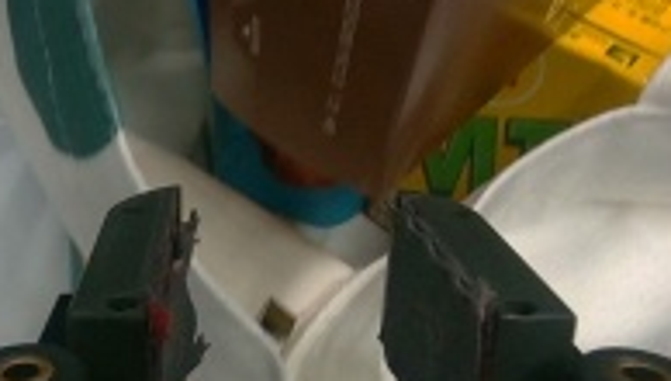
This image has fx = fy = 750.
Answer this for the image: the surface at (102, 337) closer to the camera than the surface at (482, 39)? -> Yes
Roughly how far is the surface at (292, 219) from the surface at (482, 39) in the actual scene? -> ~14.0 cm
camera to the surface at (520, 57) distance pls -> It's about 17.5 cm away.
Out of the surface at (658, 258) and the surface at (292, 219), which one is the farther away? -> I'd go with the surface at (292, 219).
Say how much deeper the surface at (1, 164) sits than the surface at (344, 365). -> 12.3 cm.
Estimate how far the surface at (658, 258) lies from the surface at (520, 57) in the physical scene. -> I get 5.9 cm.
